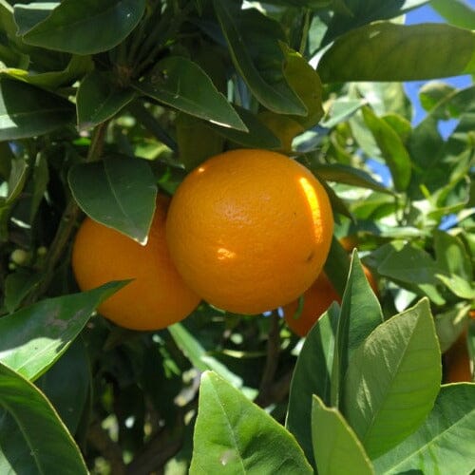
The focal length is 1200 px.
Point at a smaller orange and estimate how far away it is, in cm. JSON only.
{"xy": [137, 265], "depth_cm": 59.6}
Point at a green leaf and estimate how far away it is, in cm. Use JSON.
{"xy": [313, 377], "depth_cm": 54.8}
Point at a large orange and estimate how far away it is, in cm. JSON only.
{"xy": [250, 230], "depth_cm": 56.1}
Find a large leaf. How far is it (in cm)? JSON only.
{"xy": [392, 379], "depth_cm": 47.6}
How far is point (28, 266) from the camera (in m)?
0.645
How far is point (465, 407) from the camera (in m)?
0.510
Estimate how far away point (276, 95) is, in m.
0.594
